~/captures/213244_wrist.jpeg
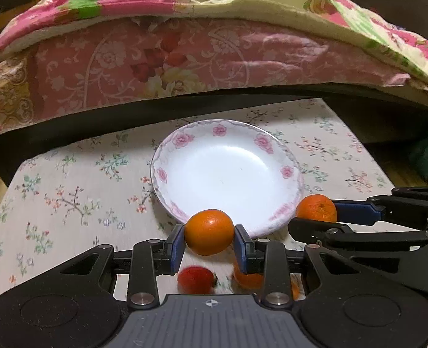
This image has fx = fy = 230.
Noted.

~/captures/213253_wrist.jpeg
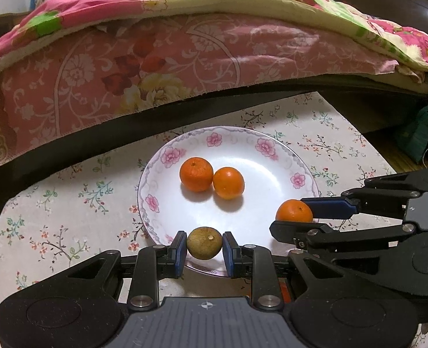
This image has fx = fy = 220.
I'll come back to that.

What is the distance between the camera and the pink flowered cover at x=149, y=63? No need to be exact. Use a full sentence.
The image puts the pink flowered cover at x=149, y=63 at a depth of 23 centimeters.

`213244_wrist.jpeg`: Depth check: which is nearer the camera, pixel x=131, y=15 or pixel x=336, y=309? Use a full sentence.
Between pixel x=336, y=309 and pixel x=131, y=15, the nearer to the camera turns out to be pixel x=336, y=309.

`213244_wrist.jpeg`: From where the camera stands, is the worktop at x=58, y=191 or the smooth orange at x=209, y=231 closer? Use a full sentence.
Of the two, the worktop at x=58, y=191 and the smooth orange at x=209, y=231, the one nearest the camera is the smooth orange.

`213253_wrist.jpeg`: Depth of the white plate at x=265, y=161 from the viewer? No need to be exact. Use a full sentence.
From where the picture was taken, the white plate at x=265, y=161 is about 26 centimeters away.

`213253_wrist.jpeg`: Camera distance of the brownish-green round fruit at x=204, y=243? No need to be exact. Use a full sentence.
The distance between the lens and the brownish-green round fruit at x=204, y=243 is 14 centimeters.

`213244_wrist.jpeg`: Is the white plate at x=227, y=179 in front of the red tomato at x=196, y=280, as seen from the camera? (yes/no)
No.

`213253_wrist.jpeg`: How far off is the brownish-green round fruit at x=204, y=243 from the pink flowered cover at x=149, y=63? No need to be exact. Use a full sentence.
A string stretched from the pink flowered cover at x=149, y=63 to the brownish-green round fruit at x=204, y=243 would measure 21 centimeters.

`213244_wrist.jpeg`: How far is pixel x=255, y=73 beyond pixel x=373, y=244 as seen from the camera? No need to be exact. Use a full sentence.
How much farther pixel x=255, y=73 is than pixel x=373, y=244 from the camera: 24 centimeters.

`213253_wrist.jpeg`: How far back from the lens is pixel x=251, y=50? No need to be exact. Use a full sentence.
Judging by eye, pixel x=251, y=50 is 26 centimeters from the camera.

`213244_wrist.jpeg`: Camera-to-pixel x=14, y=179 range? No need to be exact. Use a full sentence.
The camera sees pixel x=14, y=179 at a depth of 24 centimeters.

